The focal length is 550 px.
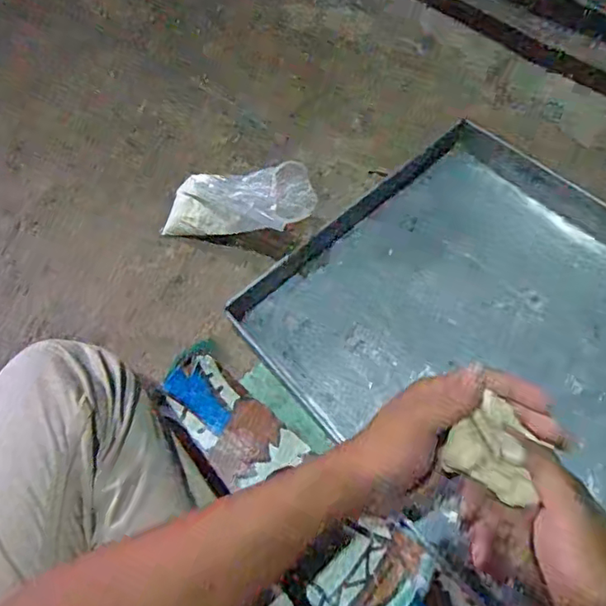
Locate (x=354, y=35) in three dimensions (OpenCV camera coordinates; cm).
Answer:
(8.4, -43.1, 84.0)

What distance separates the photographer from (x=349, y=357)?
63.6cm

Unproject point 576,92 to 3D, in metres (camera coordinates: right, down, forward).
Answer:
(0.383, -0.300, 0.783)

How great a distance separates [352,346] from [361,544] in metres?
0.188

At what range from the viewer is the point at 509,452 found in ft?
1.321

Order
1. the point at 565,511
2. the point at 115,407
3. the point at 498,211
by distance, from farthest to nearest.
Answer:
1. the point at 498,211
2. the point at 115,407
3. the point at 565,511

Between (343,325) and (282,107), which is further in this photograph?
(282,107)

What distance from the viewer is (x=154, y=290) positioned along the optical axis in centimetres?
66.4

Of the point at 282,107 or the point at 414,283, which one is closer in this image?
the point at 414,283

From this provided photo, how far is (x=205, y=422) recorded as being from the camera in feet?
1.933

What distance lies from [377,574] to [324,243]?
0.341m

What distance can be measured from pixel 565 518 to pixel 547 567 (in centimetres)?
3.1

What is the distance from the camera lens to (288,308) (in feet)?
2.117

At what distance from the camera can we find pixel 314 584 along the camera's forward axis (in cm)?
54.5

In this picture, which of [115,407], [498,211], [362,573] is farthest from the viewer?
[498,211]

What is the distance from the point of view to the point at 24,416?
438 mm

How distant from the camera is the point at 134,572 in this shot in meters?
0.381

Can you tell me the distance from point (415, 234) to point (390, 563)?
1.170 feet

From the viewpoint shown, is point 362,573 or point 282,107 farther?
point 282,107

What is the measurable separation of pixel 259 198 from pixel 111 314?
0.231 metres

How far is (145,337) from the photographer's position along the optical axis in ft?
2.061

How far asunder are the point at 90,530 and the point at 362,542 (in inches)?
9.97

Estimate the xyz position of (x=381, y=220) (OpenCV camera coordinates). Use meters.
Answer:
(0.099, -0.110, 0.714)
